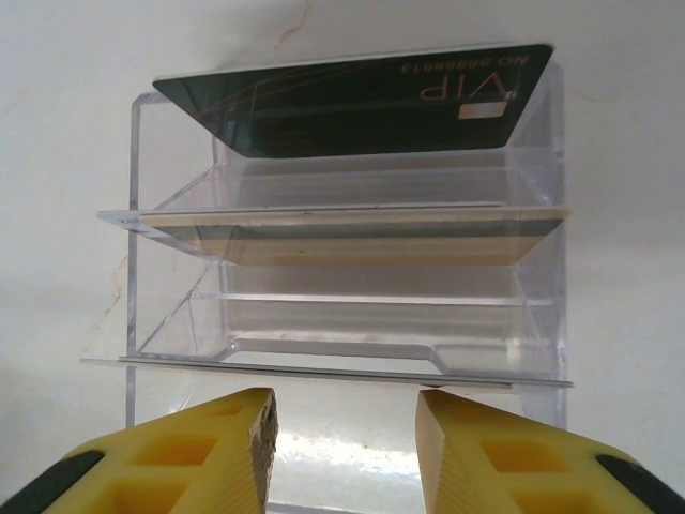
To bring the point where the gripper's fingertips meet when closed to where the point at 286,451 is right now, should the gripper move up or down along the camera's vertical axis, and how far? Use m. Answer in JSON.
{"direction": "down", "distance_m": 0.044}

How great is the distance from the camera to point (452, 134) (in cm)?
11.8

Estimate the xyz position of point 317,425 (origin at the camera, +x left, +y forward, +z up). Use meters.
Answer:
(0.009, 0.162, -0.065)

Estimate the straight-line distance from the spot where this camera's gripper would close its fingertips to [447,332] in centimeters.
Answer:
6.4

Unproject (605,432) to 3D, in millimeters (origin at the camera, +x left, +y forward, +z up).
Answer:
(-90, 142, -60)

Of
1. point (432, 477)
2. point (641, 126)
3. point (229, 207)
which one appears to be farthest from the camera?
point (229, 207)

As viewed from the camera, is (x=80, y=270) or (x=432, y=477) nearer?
(x=432, y=477)

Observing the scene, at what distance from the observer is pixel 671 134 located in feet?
0.41

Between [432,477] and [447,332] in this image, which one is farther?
[447,332]

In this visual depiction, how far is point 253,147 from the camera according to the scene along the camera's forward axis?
0.448ft

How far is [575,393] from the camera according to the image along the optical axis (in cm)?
14.2

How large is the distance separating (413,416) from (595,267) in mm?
80

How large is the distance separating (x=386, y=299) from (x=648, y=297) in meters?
0.08

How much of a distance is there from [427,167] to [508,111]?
3.6 cm

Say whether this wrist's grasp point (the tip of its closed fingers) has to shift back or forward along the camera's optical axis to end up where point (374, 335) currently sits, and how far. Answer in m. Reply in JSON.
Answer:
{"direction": "forward", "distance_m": 0.058}

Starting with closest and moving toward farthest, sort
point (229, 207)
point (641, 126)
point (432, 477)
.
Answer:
point (432, 477) → point (641, 126) → point (229, 207)

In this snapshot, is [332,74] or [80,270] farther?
[80,270]

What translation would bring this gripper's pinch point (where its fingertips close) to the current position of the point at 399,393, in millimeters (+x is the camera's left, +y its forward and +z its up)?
(-20, 60, -16)

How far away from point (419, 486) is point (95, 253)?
157mm

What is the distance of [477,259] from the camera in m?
0.13

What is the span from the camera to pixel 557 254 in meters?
0.14

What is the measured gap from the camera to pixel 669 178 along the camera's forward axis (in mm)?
126

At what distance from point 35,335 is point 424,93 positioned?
189mm

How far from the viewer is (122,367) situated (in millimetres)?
175

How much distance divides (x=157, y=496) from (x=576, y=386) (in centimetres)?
13.4

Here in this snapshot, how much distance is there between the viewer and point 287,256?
14.0 cm

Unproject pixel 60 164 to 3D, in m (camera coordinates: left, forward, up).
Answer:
(0.112, 0.166, 0.037)
